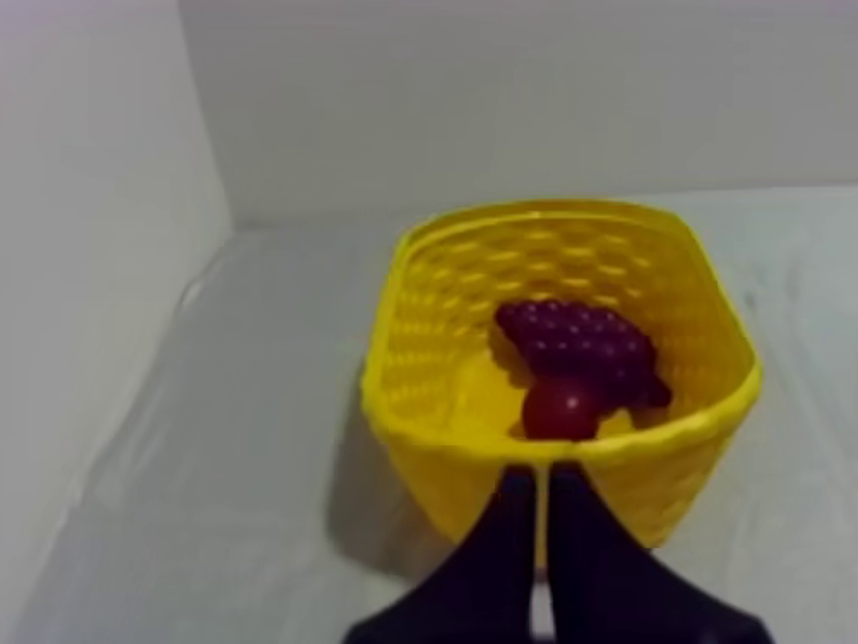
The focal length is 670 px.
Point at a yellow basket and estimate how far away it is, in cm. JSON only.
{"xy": [612, 254], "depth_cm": 43.3}
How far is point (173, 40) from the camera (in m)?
0.557
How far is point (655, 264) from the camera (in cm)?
41.7
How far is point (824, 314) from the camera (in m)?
0.472
